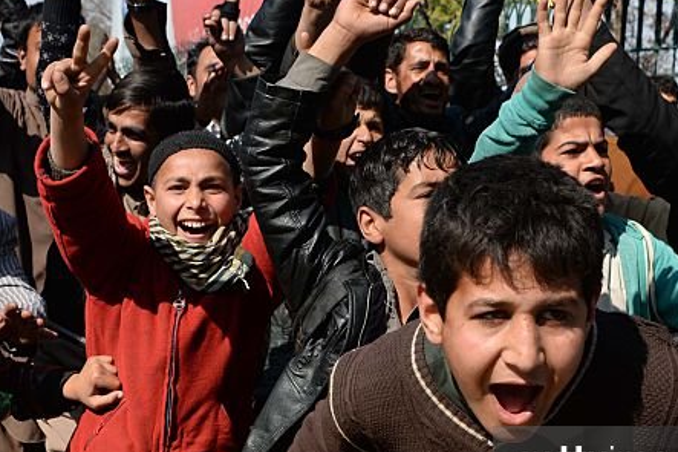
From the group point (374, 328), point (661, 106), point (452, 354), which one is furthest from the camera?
point (661, 106)

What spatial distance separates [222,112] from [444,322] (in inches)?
135

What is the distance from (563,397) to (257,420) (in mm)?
1028

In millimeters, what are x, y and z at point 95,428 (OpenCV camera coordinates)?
(-633, 525, 3230)

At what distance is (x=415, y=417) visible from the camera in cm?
224

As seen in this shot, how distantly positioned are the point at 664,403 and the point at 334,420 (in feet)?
1.99

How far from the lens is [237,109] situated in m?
4.66

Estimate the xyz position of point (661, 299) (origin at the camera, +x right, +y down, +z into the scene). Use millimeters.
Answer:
(811, 185, 3141)

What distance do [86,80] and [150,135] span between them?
1.39m

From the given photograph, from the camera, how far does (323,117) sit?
3.92m

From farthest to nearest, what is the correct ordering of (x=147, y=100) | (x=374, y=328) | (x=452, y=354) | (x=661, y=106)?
(x=147, y=100) > (x=661, y=106) > (x=374, y=328) > (x=452, y=354)

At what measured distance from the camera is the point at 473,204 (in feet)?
6.95

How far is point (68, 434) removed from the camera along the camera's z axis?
4569 millimetres

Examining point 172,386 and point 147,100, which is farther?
point 147,100

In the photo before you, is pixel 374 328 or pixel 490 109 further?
pixel 490 109

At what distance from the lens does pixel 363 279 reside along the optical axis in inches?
120

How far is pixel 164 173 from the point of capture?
325cm

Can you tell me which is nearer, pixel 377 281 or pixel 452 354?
pixel 452 354

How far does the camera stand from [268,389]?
3.51 m

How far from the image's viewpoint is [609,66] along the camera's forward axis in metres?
3.63

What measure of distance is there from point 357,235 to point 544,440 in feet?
5.00

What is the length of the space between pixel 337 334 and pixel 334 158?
4.25ft

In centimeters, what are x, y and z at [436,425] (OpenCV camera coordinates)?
(17, 35, 221)
